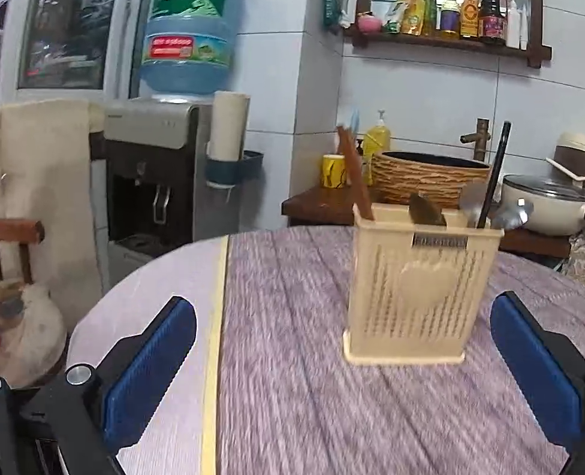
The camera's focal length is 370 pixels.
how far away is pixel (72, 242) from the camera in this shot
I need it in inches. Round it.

36 inches

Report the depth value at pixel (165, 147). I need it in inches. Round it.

33 inches

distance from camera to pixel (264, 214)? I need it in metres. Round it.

1.12 metres

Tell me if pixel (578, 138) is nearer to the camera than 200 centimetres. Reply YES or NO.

YES

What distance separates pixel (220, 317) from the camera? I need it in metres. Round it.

0.44 metres

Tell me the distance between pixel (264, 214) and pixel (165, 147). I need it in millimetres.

387 millimetres

